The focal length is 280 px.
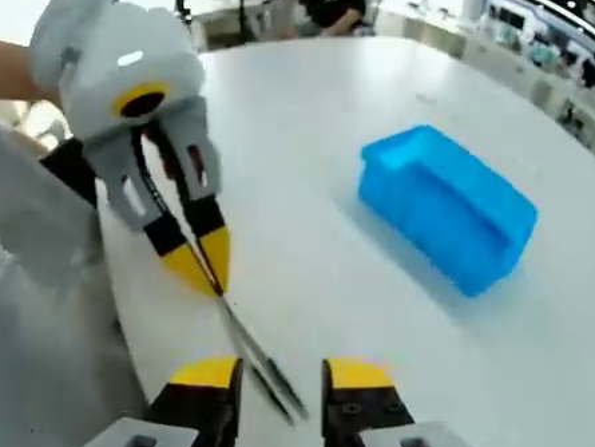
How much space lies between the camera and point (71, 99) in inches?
3.48

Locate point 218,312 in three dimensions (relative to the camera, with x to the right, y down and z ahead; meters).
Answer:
(-0.058, 0.067, 0.198)

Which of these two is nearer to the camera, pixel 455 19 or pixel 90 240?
pixel 90 240

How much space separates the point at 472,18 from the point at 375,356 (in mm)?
5703

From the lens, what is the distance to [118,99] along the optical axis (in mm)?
101

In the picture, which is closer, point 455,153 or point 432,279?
point 432,279

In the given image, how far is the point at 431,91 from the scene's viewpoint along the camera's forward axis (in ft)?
1.694

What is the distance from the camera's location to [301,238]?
24.7 centimetres

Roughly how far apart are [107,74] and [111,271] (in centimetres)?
18.2

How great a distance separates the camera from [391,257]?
237 millimetres

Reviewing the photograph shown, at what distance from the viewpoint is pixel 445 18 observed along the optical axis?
3282 millimetres

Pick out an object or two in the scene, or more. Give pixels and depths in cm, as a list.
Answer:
- tweezers (249, 352): 18.0 cm

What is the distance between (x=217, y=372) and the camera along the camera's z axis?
0.084 m

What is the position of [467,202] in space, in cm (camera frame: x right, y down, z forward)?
(19.6, -2.3, 28.3)

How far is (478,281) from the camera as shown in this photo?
0.645ft

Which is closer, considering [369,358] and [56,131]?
[369,358]

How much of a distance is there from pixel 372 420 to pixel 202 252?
15.4 centimetres

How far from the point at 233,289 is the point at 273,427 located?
108 millimetres
